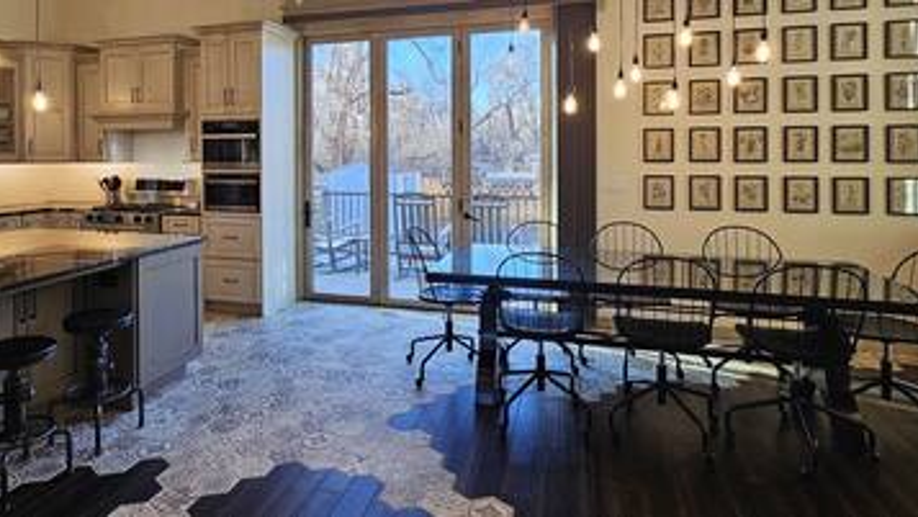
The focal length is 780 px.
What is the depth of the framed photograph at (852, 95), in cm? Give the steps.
Opposite edges: (830, 93), (868, 93)
Actual size ≈ 28.6 cm
Size in the image = 868 - 830 = 38 px
Depth = focal length * actual size / size in the image = 780 * 28.6 / 38 = 587.1 cm
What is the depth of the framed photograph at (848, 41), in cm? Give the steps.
Opposite edges: (829, 41), (867, 41)
Actual size ≈ 28.3 cm
Size in the image = 867 - 829 = 38 px
Depth = focal length * actual size / size in the image = 780 * 28.3 / 38 = 580.9 cm
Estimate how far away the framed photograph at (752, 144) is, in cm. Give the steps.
Opposite edges: (750, 126), (750, 162)
Actual size ≈ 28.8 cm
Size in the image = 162 - 126 = 36 px
Depth = focal length * actual size / size in the image = 780 * 28.8 / 36 = 624.0 cm
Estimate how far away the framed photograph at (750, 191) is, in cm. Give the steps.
Opposite edges: (750, 175), (750, 212)
Actual size ≈ 29.1 cm
Size in the image = 212 - 175 = 37 px
Depth = focal length * actual size / size in the image = 780 * 29.1 / 37 = 613.5 cm
